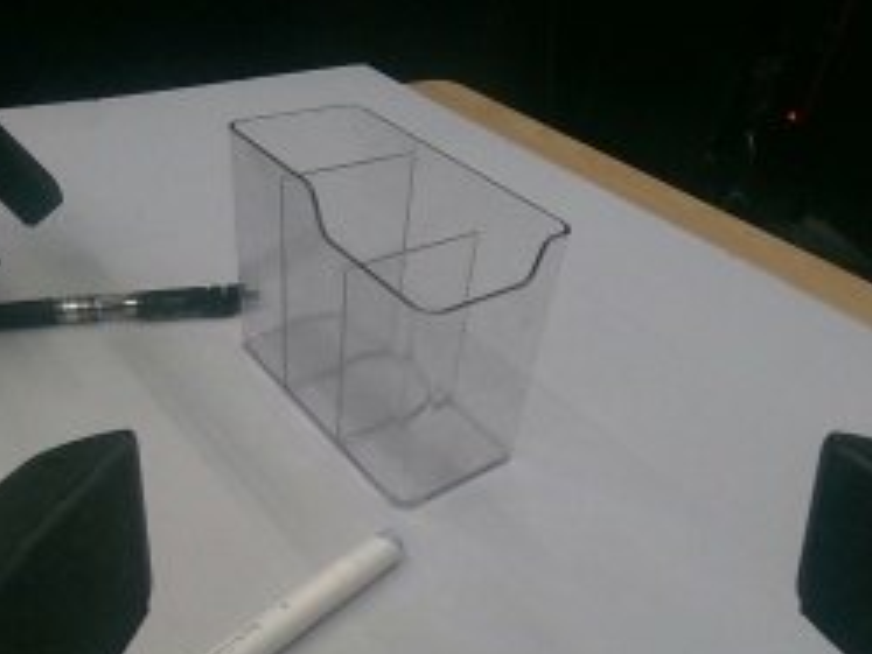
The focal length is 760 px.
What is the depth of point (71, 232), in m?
0.419
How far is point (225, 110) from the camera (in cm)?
59.3
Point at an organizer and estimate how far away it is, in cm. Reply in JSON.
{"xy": [400, 257], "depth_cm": 26.6}
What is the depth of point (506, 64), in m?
1.492
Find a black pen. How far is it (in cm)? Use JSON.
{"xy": [173, 302], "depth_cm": 36.2}
